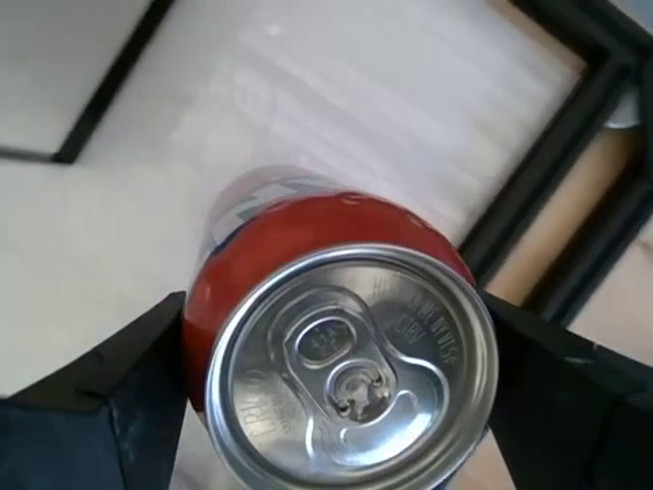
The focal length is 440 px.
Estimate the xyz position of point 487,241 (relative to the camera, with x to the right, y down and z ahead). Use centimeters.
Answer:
(9.2, -0.2, 26.1)

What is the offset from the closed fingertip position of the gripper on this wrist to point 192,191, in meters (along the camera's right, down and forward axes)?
(-0.078, -0.049, 0.135)

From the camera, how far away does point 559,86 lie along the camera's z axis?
25.9cm

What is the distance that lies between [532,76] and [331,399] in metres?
0.243

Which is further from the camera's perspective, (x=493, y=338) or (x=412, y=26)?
(x=412, y=26)

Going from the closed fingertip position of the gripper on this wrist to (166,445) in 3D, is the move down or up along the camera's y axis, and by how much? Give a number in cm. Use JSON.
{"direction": "down", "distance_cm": 1.9}

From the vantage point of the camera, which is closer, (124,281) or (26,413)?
(26,413)

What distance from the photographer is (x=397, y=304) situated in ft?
0.275

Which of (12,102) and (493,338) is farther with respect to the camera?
(12,102)

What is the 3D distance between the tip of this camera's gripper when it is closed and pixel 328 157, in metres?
0.156

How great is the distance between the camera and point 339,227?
3.18 inches

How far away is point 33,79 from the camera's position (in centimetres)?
22.7

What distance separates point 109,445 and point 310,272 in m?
0.041

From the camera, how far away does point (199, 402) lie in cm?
7.8

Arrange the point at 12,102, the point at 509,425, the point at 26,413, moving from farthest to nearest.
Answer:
1. the point at 12,102
2. the point at 509,425
3. the point at 26,413

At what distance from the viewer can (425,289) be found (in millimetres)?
84

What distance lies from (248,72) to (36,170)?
5.21 inches

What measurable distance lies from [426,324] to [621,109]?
0.240m

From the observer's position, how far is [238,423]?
0.079 metres

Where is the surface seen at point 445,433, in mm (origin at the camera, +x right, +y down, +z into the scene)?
(23, 37, 87)

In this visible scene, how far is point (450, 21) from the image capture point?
0.814 feet

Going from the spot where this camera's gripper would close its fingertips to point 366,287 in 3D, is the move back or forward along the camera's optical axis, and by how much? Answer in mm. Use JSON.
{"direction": "back", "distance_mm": 28}

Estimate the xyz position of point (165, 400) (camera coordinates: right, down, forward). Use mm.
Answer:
(-30, 29, 78)

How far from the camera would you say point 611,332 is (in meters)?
0.275

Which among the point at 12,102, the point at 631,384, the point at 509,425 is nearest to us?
the point at 631,384

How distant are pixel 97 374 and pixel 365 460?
5.3 centimetres

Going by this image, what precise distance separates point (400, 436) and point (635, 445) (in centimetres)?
3.8
